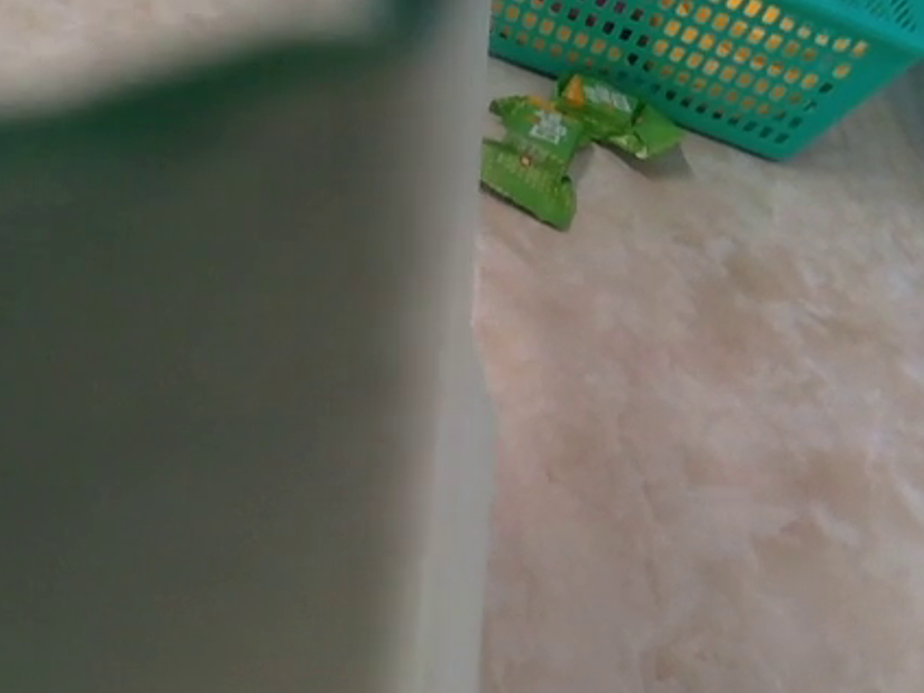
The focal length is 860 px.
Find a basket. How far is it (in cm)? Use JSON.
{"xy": [756, 51], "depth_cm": 46.7}
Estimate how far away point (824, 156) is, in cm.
56.1
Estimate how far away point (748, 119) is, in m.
0.511
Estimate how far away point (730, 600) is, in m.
0.340
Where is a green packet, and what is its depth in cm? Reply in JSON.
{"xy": [621, 121], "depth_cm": 48.2}
